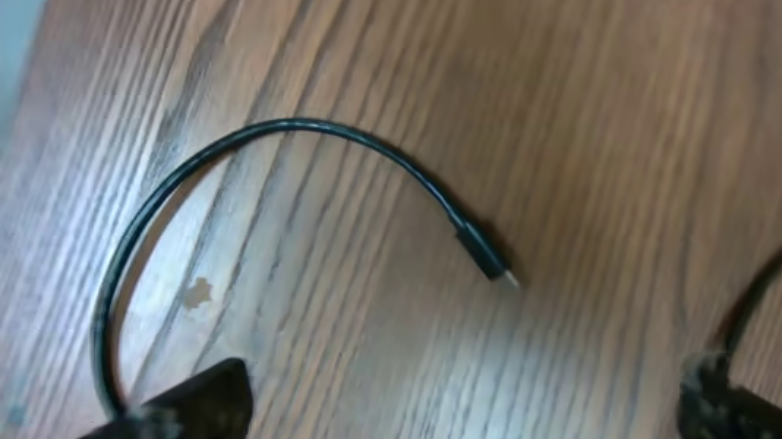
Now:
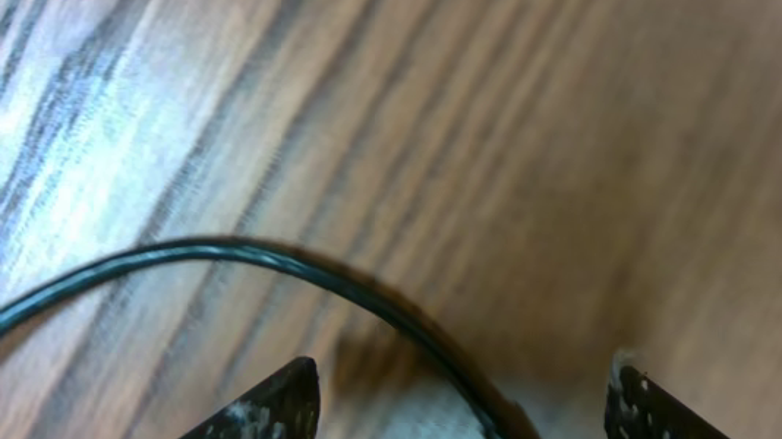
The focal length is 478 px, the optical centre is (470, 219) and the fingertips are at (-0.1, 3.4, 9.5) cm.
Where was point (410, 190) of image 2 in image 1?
[387, 83]
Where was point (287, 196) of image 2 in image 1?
[319, 93]
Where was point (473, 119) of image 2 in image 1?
[416, 39]
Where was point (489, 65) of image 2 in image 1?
[421, 7]
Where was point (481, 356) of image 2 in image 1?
[442, 174]
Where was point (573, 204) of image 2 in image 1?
[483, 76]
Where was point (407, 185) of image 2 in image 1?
[385, 79]
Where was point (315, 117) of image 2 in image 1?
[330, 47]
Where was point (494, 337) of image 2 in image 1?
[448, 162]
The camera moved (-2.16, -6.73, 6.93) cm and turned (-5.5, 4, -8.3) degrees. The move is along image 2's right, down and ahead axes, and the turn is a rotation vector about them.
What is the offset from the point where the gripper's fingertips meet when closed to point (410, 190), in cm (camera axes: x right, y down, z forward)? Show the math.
Match in image 1: (387, 83)
Lens distortion: small
Without the rotation = (387, 83) rotated by (5.5, -4, 8.3) degrees = (374, 16)
Shift in y = 16 − 190 = -174 px
Pixels from centre = 16 − 219 = -203 px
Depth = (focal length × move down − pixels from centre × move ahead) / shift = (478 × (-6.73) − (-203) × 6.93) / (-174) = (-3216.94 − (-1406.79)) / (-174) = -1810.15 / (-174) = 10.4 cm
Right of the camera = (x − centre x) × depth / focal length = (410 − 470) × 10.4 / 478 = -1.3 cm
Down from the camera = (y − centre y) × depth / focal length = (190 − 219) × 10.4 / 478 = -0.6 cm
Offset = (right, down, depth) − fingertips = (-1.3, -0.6, 10.4) − (-0.1, 3.4, 9.5) = (-1.2, -4.0, 0.9) cm
Is that point where the fingertips would close? no
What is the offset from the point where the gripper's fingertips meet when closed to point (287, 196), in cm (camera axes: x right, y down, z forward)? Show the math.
Match in image 1: (319, 93)
Lens distortion: small
Without the rotation = (319, 93) rotated by (5.5, -4, 8.3) degrees = (300, 14)
Shift in y = 14 − 196 = -182 px
Pixels from centre = 14 − 219 = -205 px
Depth = (focal length × move down − pixels from centre × move ahead) / shift = (478 × (-6.73) − (-205) × 6.93) / (-182) = (-3216.94 − (-1420.65)) / (-182) = -1796.29 / (-182) = 9.9 cm
Right of the camera = (x − centre x) × depth / focal length = (287 − 470) × 9.9 / 478 = -3.8 cm
Down from the camera = (y − centre y) × depth / focal length = (196 − 219) × 9.9 / 478 = -0.5 cm
Offset = (right, down, depth) − fingertips = (-3.8, -0.5, 9.9) − (-0.1, 3.4, 9.5) = (-3.7, -3.9, 0.4) cm
Is that point where the fingertips would close? no
